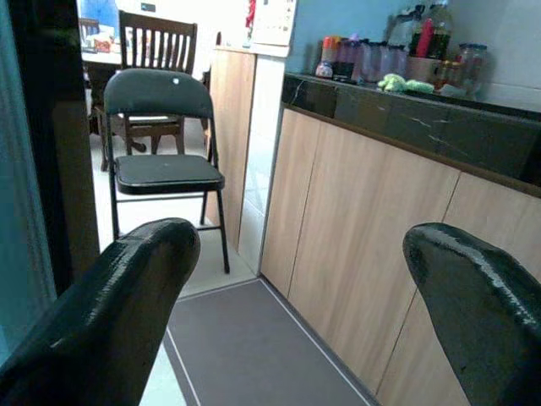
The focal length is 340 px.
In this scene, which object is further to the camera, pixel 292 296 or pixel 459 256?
pixel 292 296

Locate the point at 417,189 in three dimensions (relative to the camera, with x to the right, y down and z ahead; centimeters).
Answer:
(34.2, -2.1, 79.8)

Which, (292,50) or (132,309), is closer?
(132,309)

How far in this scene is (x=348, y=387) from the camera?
3.387ft

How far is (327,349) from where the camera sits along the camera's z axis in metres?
1.136

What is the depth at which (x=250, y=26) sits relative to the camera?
131.2 centimetres

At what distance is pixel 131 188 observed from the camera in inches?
47.64

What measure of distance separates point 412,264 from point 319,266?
103.8 centimetres

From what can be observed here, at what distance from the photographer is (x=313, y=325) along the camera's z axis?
1167mm

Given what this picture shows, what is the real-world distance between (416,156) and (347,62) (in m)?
0.469

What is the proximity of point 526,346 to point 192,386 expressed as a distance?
1.064 meters

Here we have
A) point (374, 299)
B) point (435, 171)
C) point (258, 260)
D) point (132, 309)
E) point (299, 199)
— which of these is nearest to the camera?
point (132, 309)

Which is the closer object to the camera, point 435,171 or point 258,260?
point 435,171

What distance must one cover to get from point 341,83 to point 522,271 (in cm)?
95.2

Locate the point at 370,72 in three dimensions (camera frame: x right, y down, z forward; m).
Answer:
(0.329, -0.417, 1.126)

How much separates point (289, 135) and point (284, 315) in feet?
2.151

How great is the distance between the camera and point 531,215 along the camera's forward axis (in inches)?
23.90

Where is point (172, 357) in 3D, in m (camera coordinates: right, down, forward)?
(-0.303, 0.485, 1.030)

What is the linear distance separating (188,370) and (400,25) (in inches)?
53.15

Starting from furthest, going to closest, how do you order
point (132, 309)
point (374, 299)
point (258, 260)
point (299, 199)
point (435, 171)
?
point (258, 260)
point (299, 199)
point (374, 299)
point (435, 171)
point (132, 309)

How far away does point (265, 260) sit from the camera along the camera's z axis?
1.397m

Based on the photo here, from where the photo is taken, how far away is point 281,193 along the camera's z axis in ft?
4.121

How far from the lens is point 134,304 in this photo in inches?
2.61
